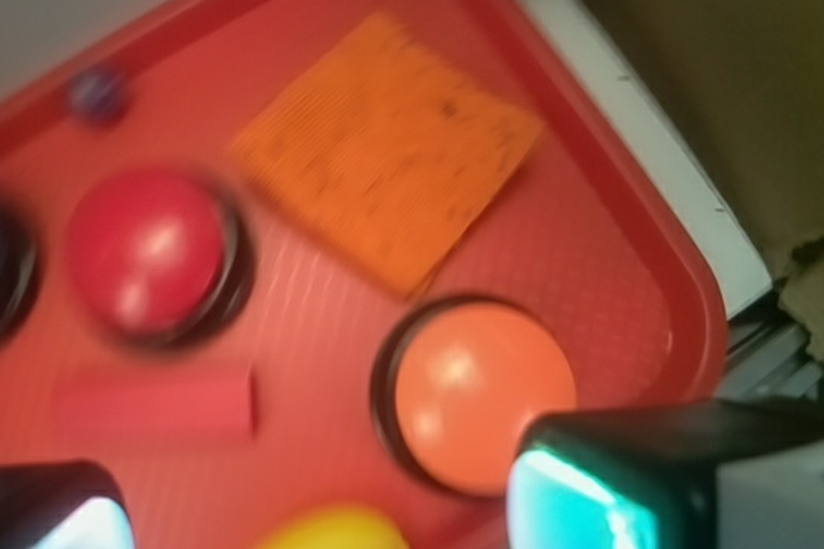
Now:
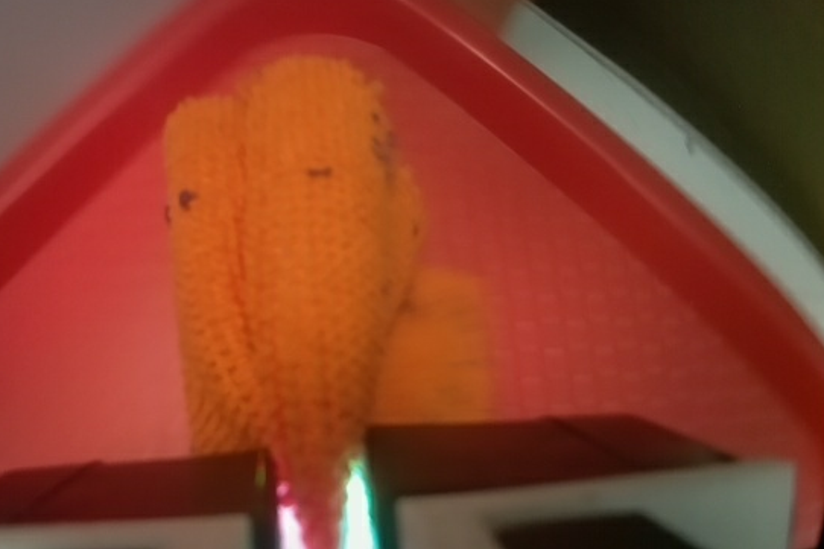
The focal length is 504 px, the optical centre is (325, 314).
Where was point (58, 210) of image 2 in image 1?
[189, 14]
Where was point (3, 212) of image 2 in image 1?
[159, 4]
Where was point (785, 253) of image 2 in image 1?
[676, 154]
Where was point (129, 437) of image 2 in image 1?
[198, 150]
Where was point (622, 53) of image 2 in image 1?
out of view
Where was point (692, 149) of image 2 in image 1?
[622, 68]
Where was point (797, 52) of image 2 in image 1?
out of view
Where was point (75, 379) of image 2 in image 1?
[175, 112]
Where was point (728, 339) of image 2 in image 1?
[598, 188]
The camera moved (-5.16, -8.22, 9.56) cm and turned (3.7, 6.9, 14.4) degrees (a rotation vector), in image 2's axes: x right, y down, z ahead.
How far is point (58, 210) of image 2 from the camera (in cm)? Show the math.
Match in image 1: (189, 14)
Lens distortion: too large to triangulate
Depth by eye ≈ 15.7 cm
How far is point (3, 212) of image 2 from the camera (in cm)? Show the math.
Match in image 1: (159, 4)
Lens distortion: too large to triangulate
Depth by eye ≈ 14.6 cm
